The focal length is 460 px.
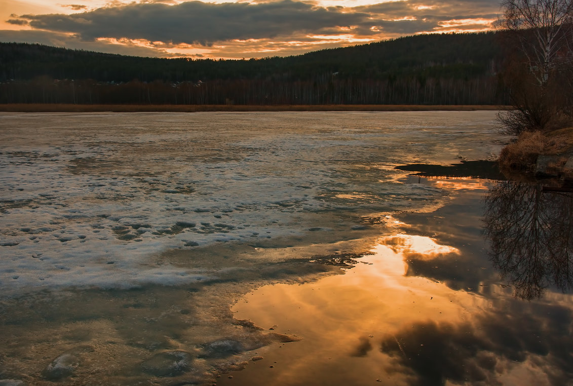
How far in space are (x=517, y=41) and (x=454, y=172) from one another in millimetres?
18423

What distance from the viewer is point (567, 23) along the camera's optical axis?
80.0ft

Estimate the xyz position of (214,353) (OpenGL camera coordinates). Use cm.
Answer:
(-57, -128, -366)

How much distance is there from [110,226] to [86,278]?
6.92 ft

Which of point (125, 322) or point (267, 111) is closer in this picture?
point (125, 322)

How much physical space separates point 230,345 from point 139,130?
79.0 ft

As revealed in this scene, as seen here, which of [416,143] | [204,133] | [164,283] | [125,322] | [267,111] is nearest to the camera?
[125,322]

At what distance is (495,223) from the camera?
24.1 ft

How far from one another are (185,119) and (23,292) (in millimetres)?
34371

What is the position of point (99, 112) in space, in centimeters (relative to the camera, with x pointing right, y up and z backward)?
(-2170, 933, -5350)

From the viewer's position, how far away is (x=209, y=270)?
17.8 feet

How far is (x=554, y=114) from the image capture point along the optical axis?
1695 cm

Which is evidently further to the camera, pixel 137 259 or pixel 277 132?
pixel 277 132

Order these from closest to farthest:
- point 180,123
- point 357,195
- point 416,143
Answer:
point 357,195 < point 416,143 < point 180,123

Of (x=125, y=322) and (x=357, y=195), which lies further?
(x=357, y=195)

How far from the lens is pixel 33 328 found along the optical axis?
13.2 ft

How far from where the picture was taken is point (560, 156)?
39.7ft

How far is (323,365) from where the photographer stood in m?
3.42

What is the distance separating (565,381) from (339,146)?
15.2m

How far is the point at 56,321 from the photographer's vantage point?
164 inches

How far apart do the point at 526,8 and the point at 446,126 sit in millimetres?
7977

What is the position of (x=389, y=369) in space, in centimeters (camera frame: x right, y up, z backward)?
(76, -130, -337)

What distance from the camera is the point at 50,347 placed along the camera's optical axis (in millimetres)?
3692
